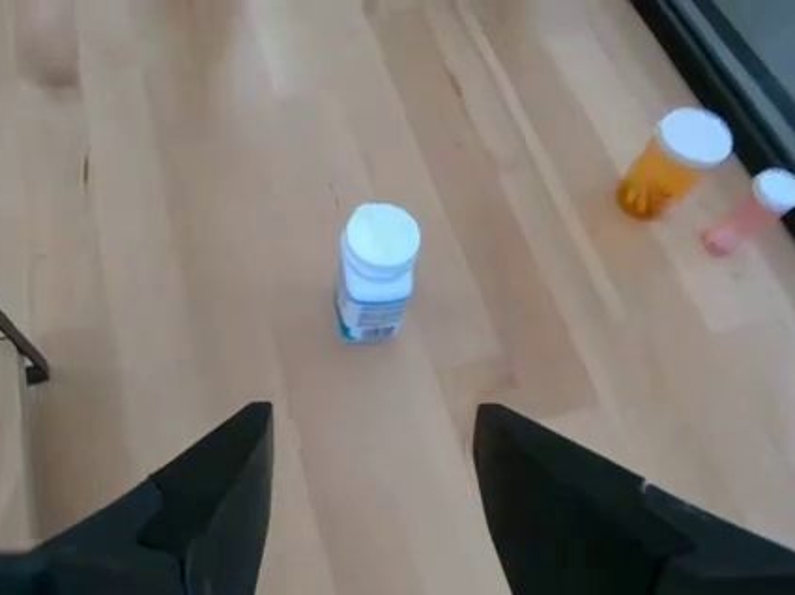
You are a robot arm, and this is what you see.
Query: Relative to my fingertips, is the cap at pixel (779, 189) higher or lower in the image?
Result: Higher
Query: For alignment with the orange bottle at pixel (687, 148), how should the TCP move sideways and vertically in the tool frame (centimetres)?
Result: 22.1 cm right, 3.3 cm up
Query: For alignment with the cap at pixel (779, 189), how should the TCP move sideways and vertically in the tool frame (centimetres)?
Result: 27.6 cm right, 0.9 cm up
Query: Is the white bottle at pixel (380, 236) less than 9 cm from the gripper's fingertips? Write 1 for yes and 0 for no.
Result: 0
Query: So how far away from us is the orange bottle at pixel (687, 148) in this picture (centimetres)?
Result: Roughly 37.7 cm
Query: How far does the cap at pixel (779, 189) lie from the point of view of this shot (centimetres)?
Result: Roughly 37.2 cm
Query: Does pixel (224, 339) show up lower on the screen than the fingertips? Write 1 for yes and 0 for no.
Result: 0
